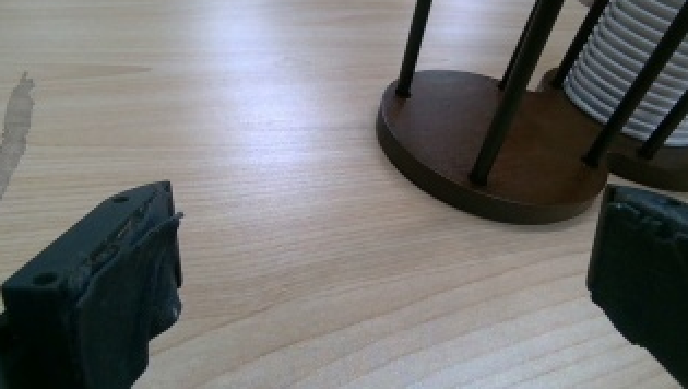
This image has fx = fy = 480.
Q1. Depth-wise, point (276, 191) or the stacked cups at (627, 36): which comes first? Use a full sentence.
A1. Of the two, point (276, 191) and the stacked cups at (627, 36), the one nearest the camera is point (276, 191).

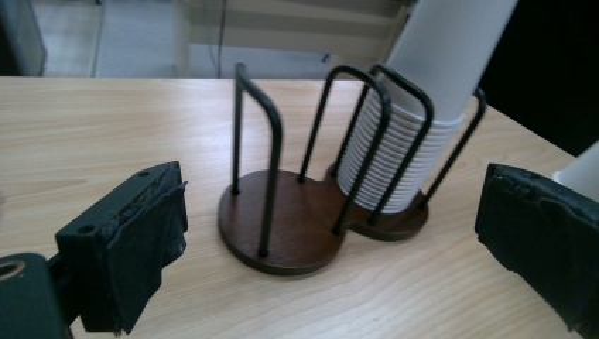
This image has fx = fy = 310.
Q2. Depth-wise, point (205, 141) or point (380, 146): which comes first? Use a full sentence.
A2. Of the two, point (205, 141) and point (380, 146), the one nearest the camera is point (380, 146).

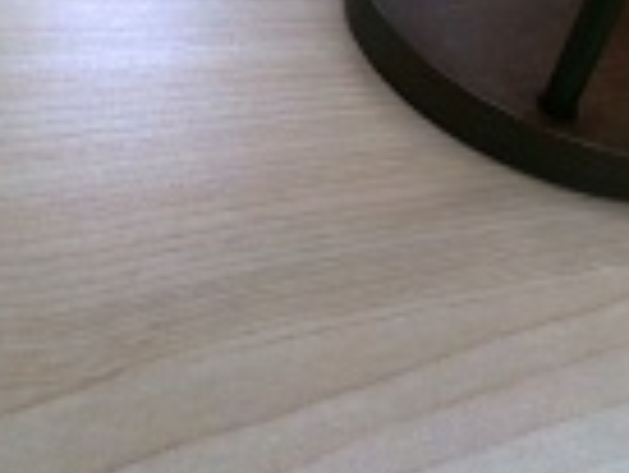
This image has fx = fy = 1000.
Q3. Depth-wise, point (355, 300) or point (162, 466): which comes first? Use a full sentence.
A3. Of the two, point (355, 300) and point (162, 466), the one nearest the camera is point (162, 466).

